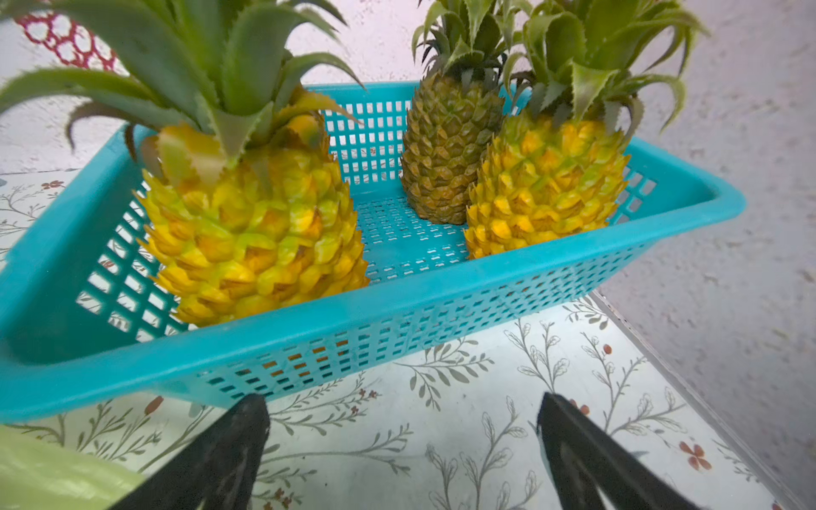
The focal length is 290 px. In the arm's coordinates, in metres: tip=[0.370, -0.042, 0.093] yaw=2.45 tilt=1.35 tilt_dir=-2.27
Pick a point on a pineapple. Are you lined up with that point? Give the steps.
Pineapple: pixel (256, 245)
Going straight down, the gripper lands at: (401, 488)
Offset right in the image ≈ -0.058 m
Offset up in the image ≈ 0.043 m
Image right, in the arm's axes = (cos(yaw), sin(yaw)) = (cos(2.45), sin(2.45)) = (-0.770, 0.638)
Image up, in the arm's axes = (-sin(yaw), cos(yaw)) = (-0.638, -0.770)
Move = offset right × image right + offset up × image up = -0.058 × (-0.770, 0.638) + 0.043 × (-0.638, -0.770) = (0.017, -0.070) m
New position = tip + move = (0.370, -0.042) + (0.017, -0.070) = (0.387, -0.112) m
Length of the move = √(0.017² + (-0.070)²) = 0.072 m
Lined up (within 0.02 m)? 0.072 ≥ 0.02, so no
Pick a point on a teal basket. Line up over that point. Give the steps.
Teal basket: pixel (83, 307)
Going straight down, the gripper lands at: (401, 488)
Offset right in the image ≈ -0.124 m
Offset up in the image ≈ 0.029 m
Image right, in the arm's axes = (cos(yaw), sin(yaw)) = (cos(2.45), sin(2.45)) = (-0.770, 0.638)
Image up, in the arm's axes = (-sin(yaw), cos(yaw)) = (-0.638, -0.770)
Move = offset right × image right + offset up × image up = -0.124 × (-0.770, 0.638) + 0.029 × (-0.638, -0.770) = (0.077, -0.101) m
New position = tip + move = (0.370, -0.042) + (0.077, -0.101) = (0.447, -0.143) m
Length of the move = √(0.077² + (-0.101)²) = 0.127 m
Lined up already (within 0.02 m)? 0.127 ≥ 0.02, so no
